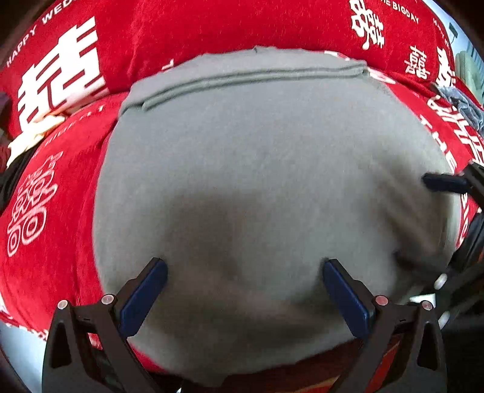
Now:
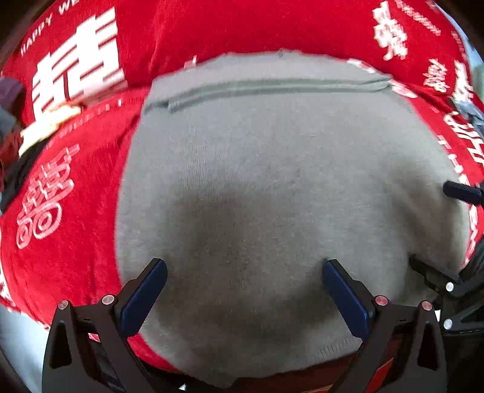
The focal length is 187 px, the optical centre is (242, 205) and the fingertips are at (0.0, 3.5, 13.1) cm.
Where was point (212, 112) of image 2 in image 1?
[186, 107]
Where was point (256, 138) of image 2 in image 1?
[235, 131]
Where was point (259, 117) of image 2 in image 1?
[234, 109]
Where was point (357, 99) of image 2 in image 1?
[334, 86]
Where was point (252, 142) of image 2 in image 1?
[231, 136]
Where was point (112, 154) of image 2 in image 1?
[93, 157]
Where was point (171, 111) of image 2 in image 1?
[145, 110]
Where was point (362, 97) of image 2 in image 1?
[339, 83]
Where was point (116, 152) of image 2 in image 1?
[96, 155]
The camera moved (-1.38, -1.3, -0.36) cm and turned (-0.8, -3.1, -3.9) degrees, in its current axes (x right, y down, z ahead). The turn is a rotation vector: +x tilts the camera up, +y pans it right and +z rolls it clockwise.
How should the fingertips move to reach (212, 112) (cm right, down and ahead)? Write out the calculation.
In image 1: (186, 107)
Lens distortion: too large to triangulate
Estimated depth ≈ 17.6 cm
Right of the camera ≈ -3.1 cm
Down from the camera ≈ -9.8 cm
From the fingertips = (right, down, depth) − fingertips = (-3.1, -9.8, 17.6) − (0.0, 3.5, 13.1) = (-3.1, -13.3, 4.5) cm
If I closed now, would that point be between the fingertips? no
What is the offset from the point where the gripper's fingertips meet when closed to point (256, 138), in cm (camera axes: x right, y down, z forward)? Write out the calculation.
In image 1: (235, 131)
Lens distortion: too large to triangulate
Estimated depth ≈ 15.3 cm
Right of the camera ≈ 1.3 cm
Down from the camera ≈ -5.7 cm
From the fingertips = (right, down, depth) − fingertips = (1.3, -5.7, 15.3) − (0.0, 3.5, 13.1) = (1.3, -9.2, 2.2) cm
If I closed now, would that point be between the fingertips? no
